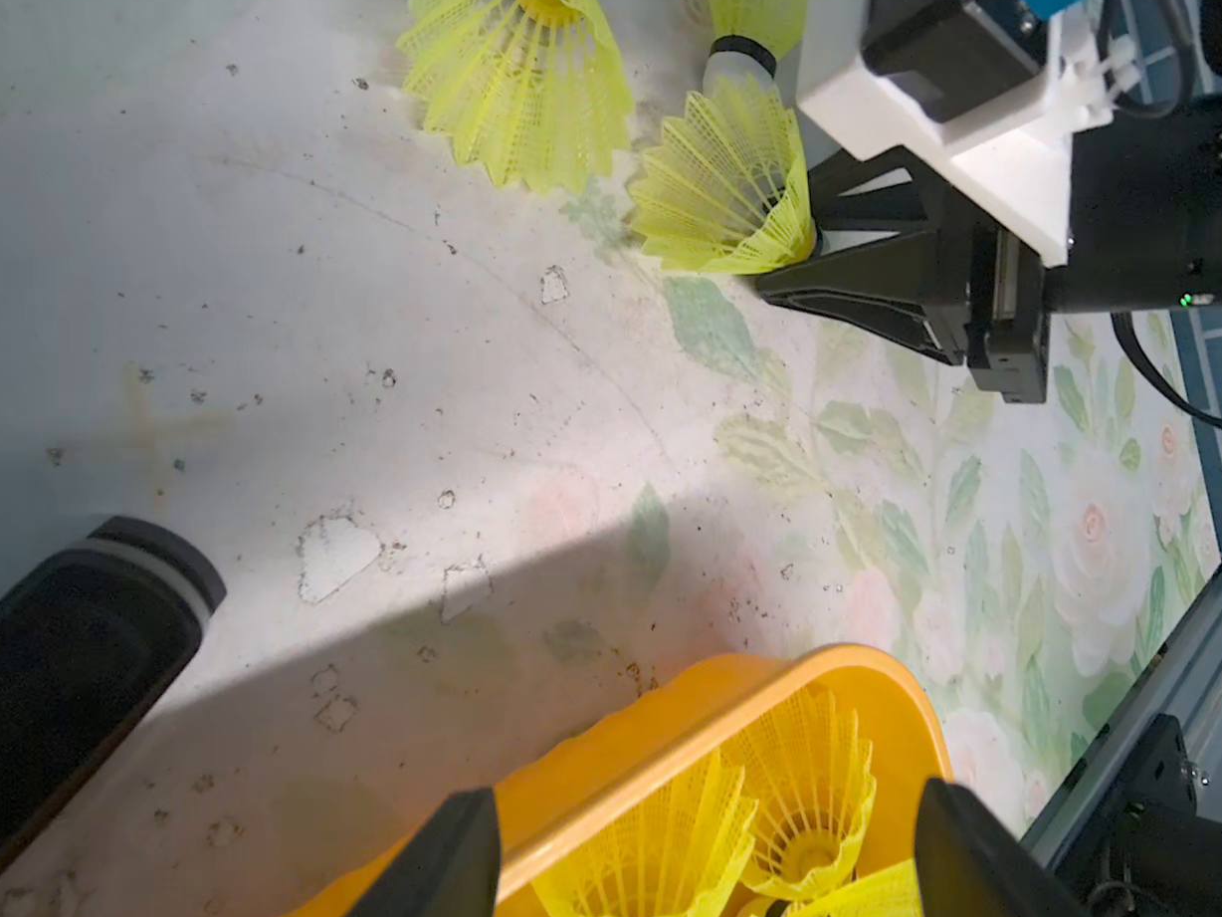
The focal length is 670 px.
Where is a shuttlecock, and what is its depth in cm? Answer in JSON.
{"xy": [511, 50], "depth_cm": 20.0}
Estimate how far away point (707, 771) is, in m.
0.19
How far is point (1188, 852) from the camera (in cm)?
35.9
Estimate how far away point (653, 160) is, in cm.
23.3
